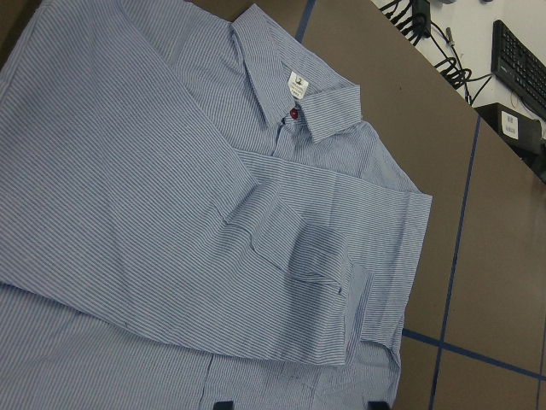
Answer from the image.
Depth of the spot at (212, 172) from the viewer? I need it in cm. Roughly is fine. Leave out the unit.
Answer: 37
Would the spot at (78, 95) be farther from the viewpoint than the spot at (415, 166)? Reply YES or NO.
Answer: NO
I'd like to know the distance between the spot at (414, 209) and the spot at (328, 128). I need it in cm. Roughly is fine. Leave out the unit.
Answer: 19
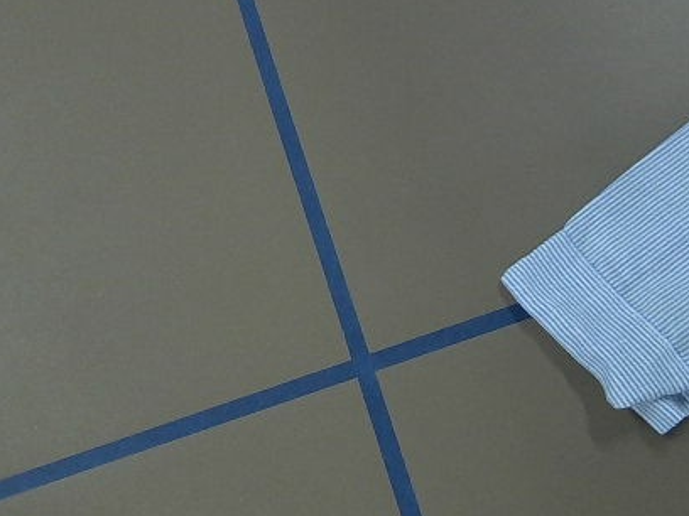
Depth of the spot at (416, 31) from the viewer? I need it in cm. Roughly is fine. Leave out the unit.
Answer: 46
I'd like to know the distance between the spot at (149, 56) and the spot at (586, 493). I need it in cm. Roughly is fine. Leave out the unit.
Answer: 34
